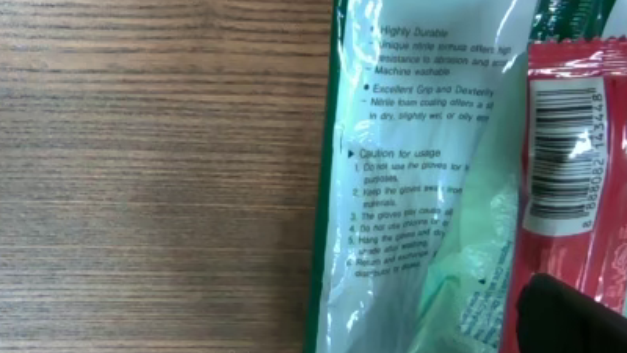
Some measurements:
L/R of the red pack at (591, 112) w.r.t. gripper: right
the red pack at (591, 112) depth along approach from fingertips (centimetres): 2
